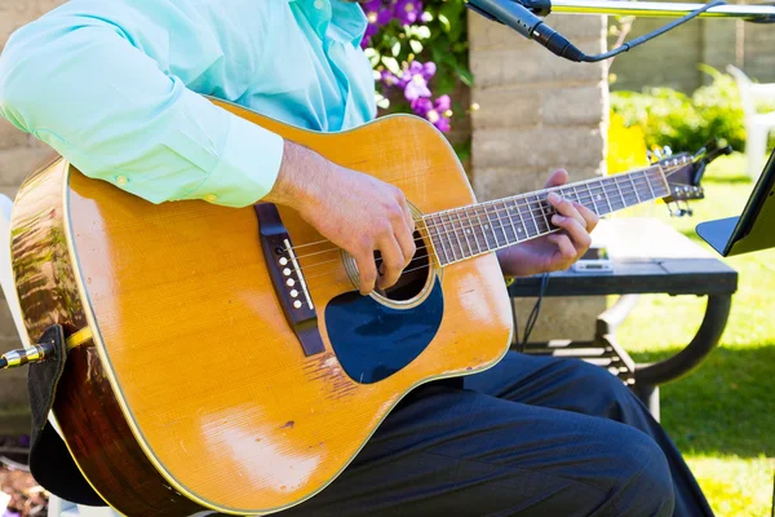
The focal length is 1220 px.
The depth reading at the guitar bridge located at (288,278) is 4.2 ft.
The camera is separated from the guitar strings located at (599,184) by 5.3 ft.
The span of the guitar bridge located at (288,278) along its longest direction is 0.5 ft.
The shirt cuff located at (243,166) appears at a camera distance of 4.0 ft.
